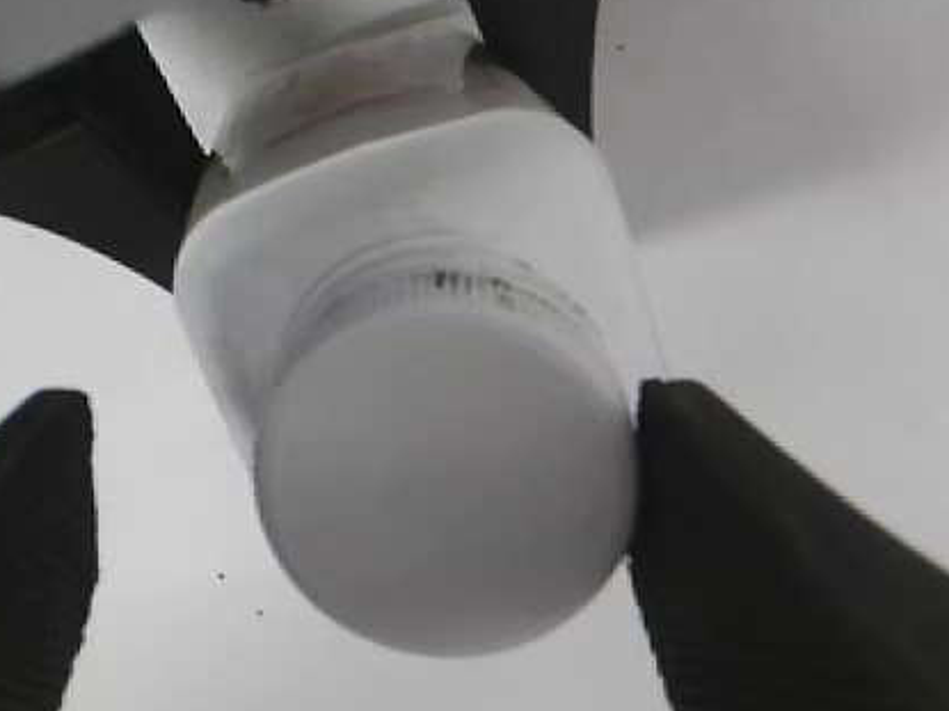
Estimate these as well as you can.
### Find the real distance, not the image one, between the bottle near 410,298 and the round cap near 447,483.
2.0 centimeters

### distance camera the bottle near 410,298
11.4 centimeters

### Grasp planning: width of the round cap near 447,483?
3.9 centimeters

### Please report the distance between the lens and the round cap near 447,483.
11.6 centimeters

